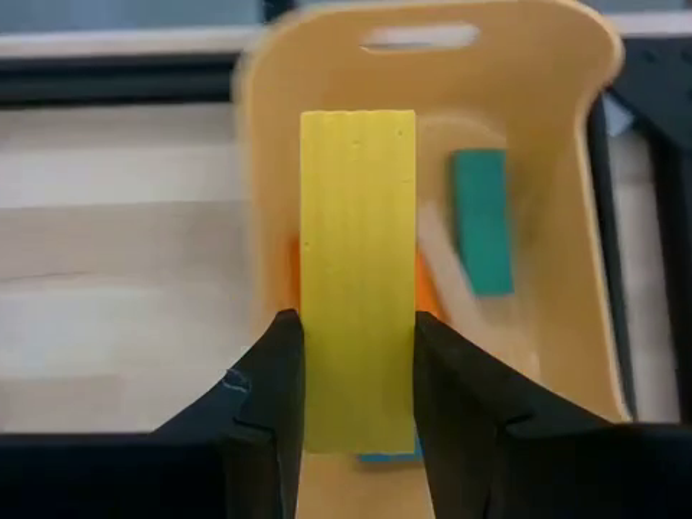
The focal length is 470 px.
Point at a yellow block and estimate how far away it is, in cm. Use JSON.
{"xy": [358, 143], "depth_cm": 8.9}
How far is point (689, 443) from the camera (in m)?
0.035
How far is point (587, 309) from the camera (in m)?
0.204
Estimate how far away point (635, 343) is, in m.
0.242
